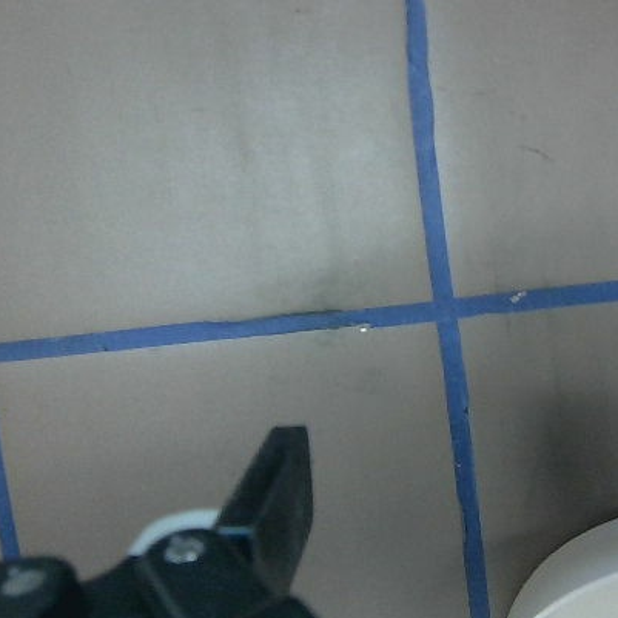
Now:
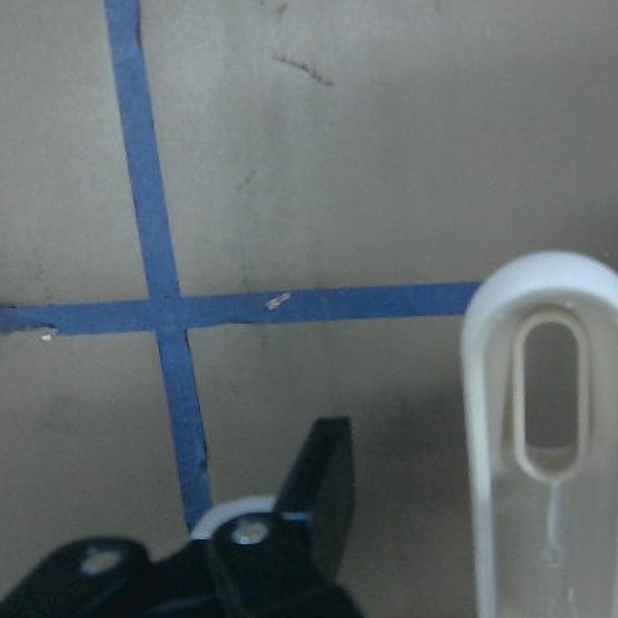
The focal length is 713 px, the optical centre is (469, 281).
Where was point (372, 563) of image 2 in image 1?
[580, 472]
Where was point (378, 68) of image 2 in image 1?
[583, 151]
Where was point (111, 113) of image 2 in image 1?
[413, 183]
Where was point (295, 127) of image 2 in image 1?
[530, 188]
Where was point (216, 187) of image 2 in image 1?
[479, 227]
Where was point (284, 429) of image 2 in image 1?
[521, 383]
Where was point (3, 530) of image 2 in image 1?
[324, 465]
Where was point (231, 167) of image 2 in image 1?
[490, 214]
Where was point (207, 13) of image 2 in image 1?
[476, 121]
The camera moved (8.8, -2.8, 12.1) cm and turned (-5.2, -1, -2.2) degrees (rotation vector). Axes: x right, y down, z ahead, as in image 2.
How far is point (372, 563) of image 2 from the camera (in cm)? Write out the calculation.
Same point in image 1: (580, 472)
Lens distortion: small
Corrected for the turn = (580, 472) rotated by (5.2, 1, 2.2) degrees = (584, 409)
Shift in x = 584 - 372 = 212 px
Pixels from centre = 584 - 469 = 115 px
Depth = (focal length × move right - pixels from centre × move ahead) / shift = (713 × 8.8 - 115 × 12.1) / 212 = (6274.4 - 1391.5) / 212 = 4882.9 / 212 = 23.0 cm
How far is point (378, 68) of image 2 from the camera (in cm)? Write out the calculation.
Same point in image 1: (583, 151)
Lens distortion: small
Corrected for the turn = (583, 151) rotated by (5.2, 1, 2.2) degrees = (605, 87)
Shift in x = 605 - 378 = 227 px
Pixels from centre = 605 - 469 = 136 px
Depth = (focal length × move right - pixels from centre × move ahead) / shift = (713 × 8.8 - 136 × 12.1) / 227 = (6274.4 - 1645.6) / 227 = 4628.8 / 227 = 20.4 cm
